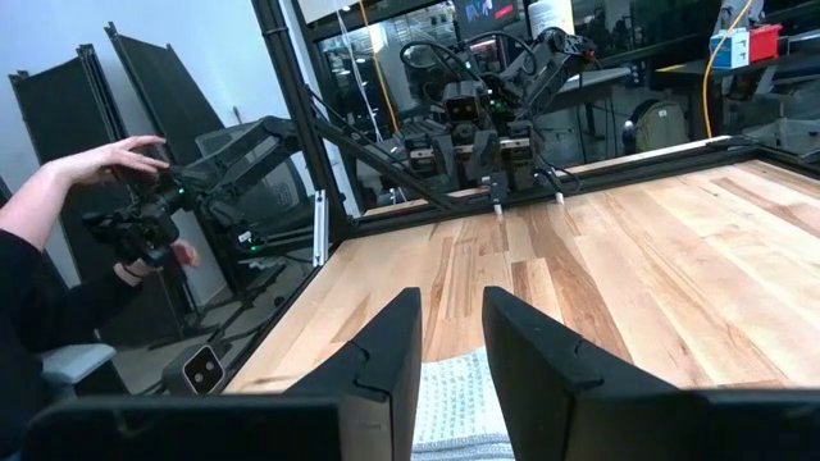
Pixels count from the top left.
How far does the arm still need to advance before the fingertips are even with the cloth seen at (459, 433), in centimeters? 13.0 cm.
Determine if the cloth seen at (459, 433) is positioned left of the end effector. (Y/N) N.
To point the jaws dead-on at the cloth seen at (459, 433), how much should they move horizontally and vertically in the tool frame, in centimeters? 1.8 cm to the right and 18.1 cm down.
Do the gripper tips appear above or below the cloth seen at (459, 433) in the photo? Above.
